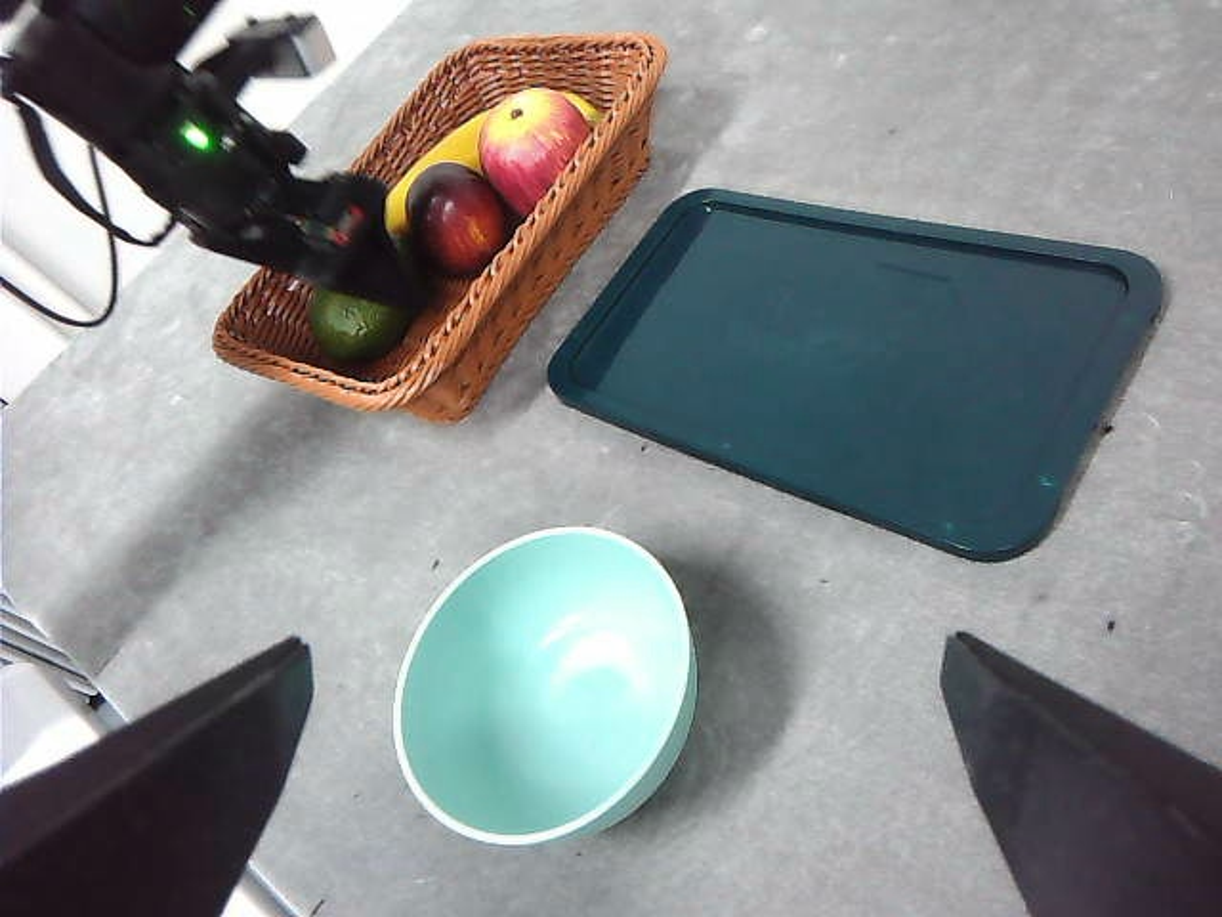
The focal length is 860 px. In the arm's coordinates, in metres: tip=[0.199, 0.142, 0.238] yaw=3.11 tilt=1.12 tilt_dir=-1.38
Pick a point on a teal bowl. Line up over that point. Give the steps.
Teal bowl: at (545, 696)
Where the gripper would land: below the image
Offset right in the image ≈ -0.125 m
Offset up in the image ≈ 0.101 m
Image right, in the arm's axes = (cos(yaw), sin(yaw)) = (cos(3.11), sin(3.11)) = (-1.000, 0.032)
Image up, in the arm's axes = (-sin(yaw), cos(yaw)) = (-0.032, -1.000)
Move = offset right × image right + offset up × image up = -0.125 × (-1.000, 0.032) + 0.101 × (-0.032, -1.000) = (0.122, -0.105) m
Goal = tip + move = (0.199, 0.142) + (0.122, -0.105) = (0.321, 0.037) m
Length of the move = √(0.122² + (-0.105)²) = 0.161 m
Lined up before moving (within 0.02 m)? 0.161 ≥ 0.02, so no
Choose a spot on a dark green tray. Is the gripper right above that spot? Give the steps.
Dark green tray: at (905, 373)
Where the gripper would land: below the image
Offset right in the image ≈ 0.051 m
Offset up in the image ≈ 0.226 m
Image right, in the arm's axes = (cos(yaw), sin(yaw)) = (cos(3.11), sin(3.11)) = (-1.000, 0.032)
Image up, in the arm's axes = (-sin(yaw), cos(yaw)) = (-0.032, -1.000)
Move = offset right × image right + offset up × image up = 0.051 × (-1.000, 0.032) + 0.226 × (-0.032, -1.000) = (-0.058, -0.224) m
Goal = tip + move = (0.199, 0.142) + (-0.058, -0.224) = (0.141, -0.082) m
Length of the move = √((-0.058)² + (-0.224)²) = 0.231 m
Lined up (within 0.02 m)? 0.231 ≥ 0.02, so no
